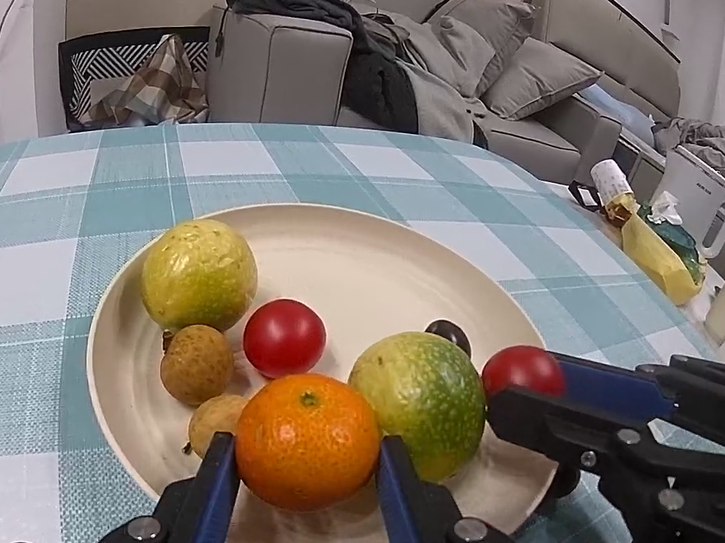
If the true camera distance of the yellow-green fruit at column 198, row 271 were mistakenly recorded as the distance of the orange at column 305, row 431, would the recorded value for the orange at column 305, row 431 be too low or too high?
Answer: too high
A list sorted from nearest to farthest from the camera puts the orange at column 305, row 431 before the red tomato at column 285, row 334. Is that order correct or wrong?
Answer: correct
